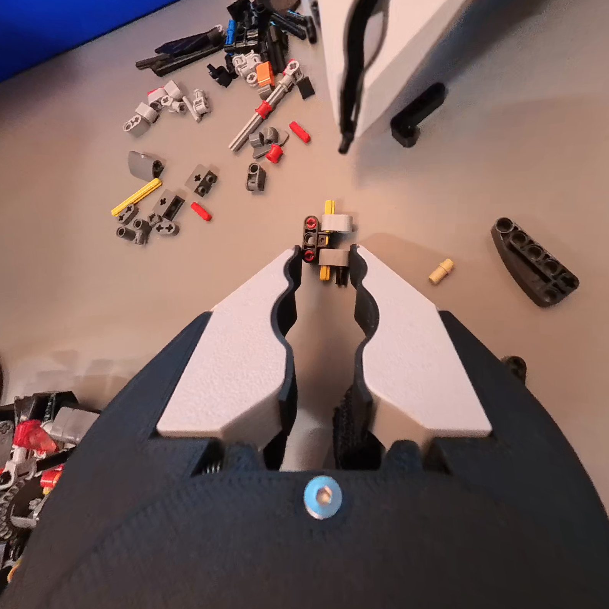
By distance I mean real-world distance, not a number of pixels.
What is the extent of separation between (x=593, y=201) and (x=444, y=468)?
134 mm

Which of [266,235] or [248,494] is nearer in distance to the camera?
[248,494]

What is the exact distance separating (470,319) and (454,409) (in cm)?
7.7

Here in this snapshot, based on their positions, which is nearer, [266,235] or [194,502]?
[194,502]

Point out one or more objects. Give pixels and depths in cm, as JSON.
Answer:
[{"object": "partly built model", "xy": [8, 480], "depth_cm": 13.8}, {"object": "small lego sub-assembly", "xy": [326, 244], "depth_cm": 15.0}, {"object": "beige tabletop", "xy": [516, 172], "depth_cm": 12.9}, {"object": "tan peg", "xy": [440, 271], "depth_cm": 13.2}]

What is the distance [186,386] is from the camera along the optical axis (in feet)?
0.25

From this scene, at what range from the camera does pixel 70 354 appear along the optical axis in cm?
21.0

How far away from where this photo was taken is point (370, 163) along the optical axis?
0.508 feet

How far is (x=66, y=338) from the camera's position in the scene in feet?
0.70

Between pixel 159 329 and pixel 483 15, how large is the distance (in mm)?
244

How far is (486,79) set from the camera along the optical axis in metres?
0.14

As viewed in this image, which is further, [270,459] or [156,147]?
[156,147]

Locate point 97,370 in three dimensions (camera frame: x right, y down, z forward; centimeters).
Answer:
(-12.3, 3.8, 20.0)

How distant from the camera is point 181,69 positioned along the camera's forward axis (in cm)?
21.2

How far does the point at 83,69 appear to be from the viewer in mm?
251

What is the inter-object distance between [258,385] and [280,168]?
5.50 inches

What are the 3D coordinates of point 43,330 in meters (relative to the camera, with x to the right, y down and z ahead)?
(-0.172, 0.015, 0.222)

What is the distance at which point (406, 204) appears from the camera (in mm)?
146
